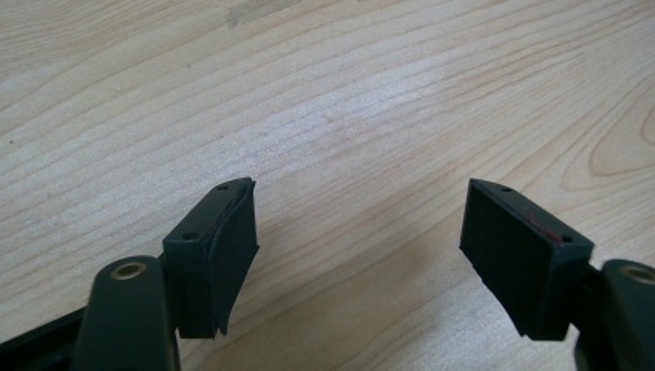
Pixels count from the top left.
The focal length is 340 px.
Query: Please tell me the depth of pixel (164, 212) as seen from the camera. Report lengths in inches. Digits only.
Result: 4.5
Query: Roughly how far is pixel (164, 212) from pixel (95, 65) in the actual scene (inches)? Digits only.
Result: 2.5
Query: i need the depth for pixel (215, 53)
Report lengths in inches. Digits only.
Result: 5.2
Query: Does the camera see pixel (405, 334) from a shorter distance than pixel (441, 47)? (Y/N)
Result: Y
Query: depth from camera for pixel (95, 65)
Report lengths in inches. Digits only.
Result: 4.9
